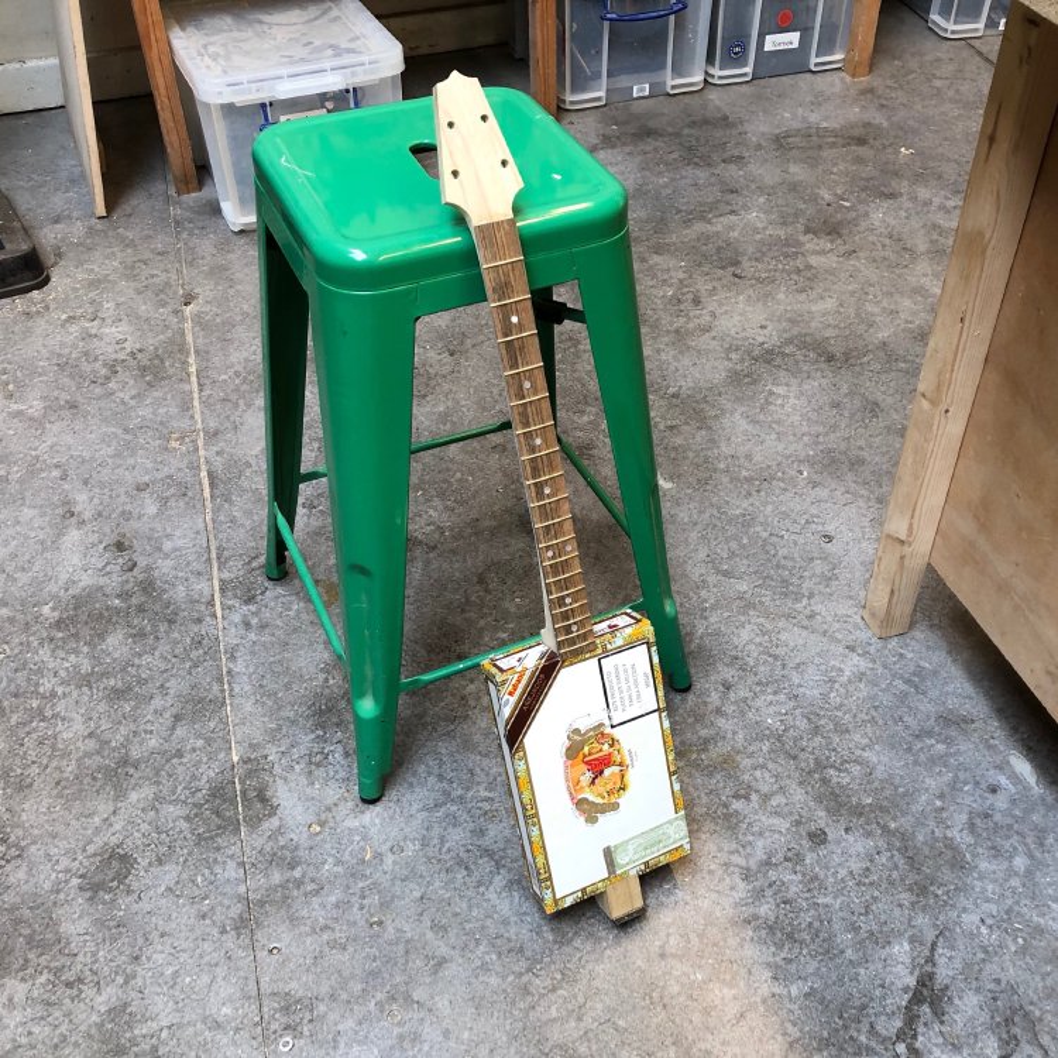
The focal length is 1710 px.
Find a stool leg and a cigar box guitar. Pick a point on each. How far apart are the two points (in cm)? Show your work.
Stool leg: pixel (367, 495), depth ≈ 172.8 cm
Cigar box guitar: pixel (574, 660), depth ≈ 177.5 cm
Gap in the image plane ≈ 27.1 cm
Depth gap = 177.5 − 172.8 = 4.7 cm
Straight-line distance = √(gap in the image plane² + depth gap²) = √(27.1² + 4.7²) = 27.5 cm
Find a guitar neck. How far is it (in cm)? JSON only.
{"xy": [536, 435], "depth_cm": 172.3}
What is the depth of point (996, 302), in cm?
184.8
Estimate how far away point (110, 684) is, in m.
2.123
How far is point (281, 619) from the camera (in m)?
2.214
